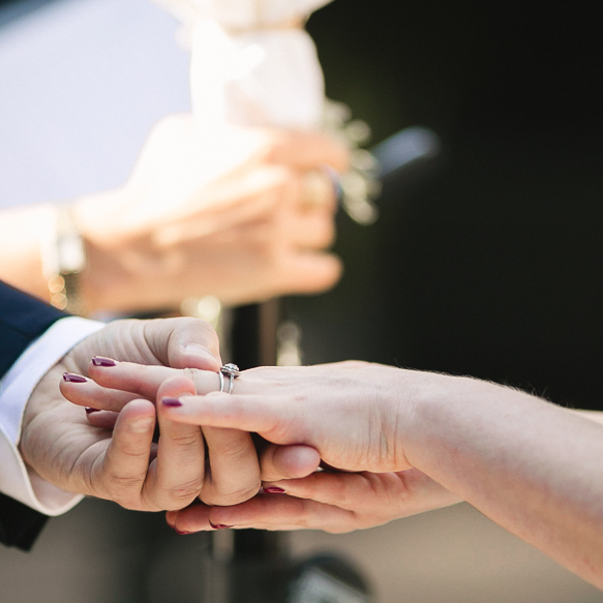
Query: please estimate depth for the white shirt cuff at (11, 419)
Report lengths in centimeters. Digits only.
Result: 53.4
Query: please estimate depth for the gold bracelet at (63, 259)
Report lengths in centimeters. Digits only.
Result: 71.7
